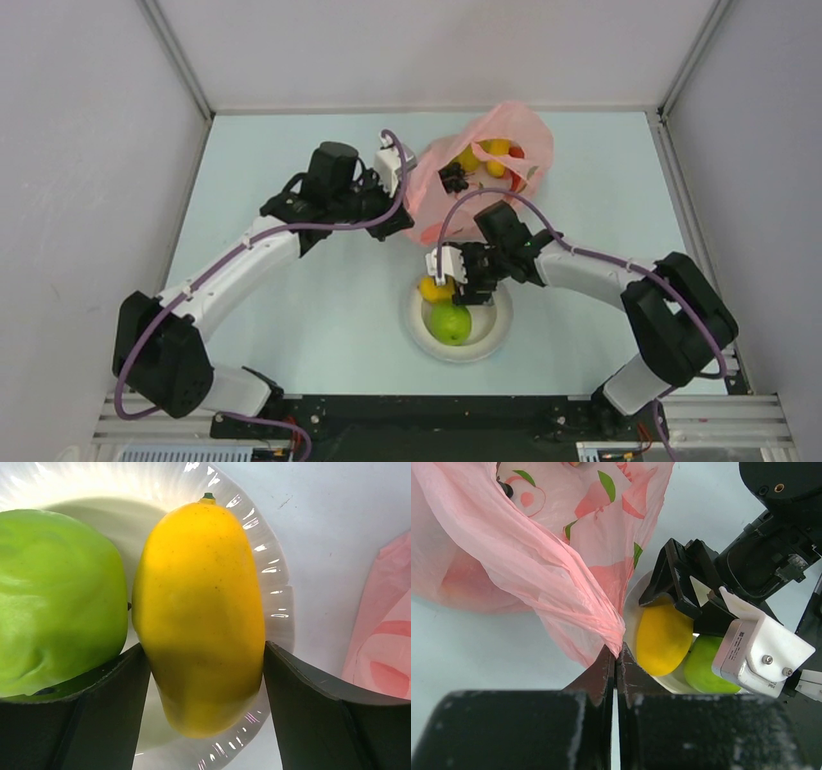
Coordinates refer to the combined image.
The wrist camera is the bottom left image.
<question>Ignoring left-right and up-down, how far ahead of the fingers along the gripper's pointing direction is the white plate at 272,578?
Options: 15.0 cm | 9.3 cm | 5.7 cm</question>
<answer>5.7 cm</answer>
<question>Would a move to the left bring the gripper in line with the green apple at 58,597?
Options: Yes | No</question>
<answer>Yes</answer>
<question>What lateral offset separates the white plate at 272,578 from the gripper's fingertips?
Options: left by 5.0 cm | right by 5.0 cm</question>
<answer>right by 5.0 cm</answer>
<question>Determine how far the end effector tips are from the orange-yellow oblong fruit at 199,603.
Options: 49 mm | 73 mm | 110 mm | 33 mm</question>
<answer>49 mm</answer>
